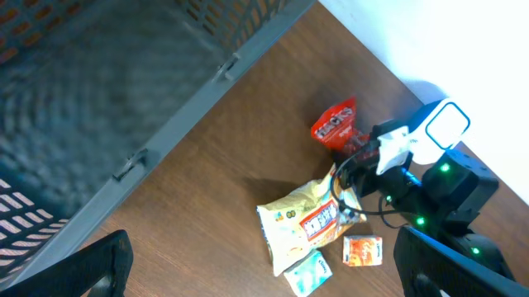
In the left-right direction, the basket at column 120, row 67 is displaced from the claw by 23 cm left.
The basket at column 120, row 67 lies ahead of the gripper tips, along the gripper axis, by 37 cm.
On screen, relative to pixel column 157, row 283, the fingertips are higher.
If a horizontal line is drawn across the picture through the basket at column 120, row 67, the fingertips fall below it.
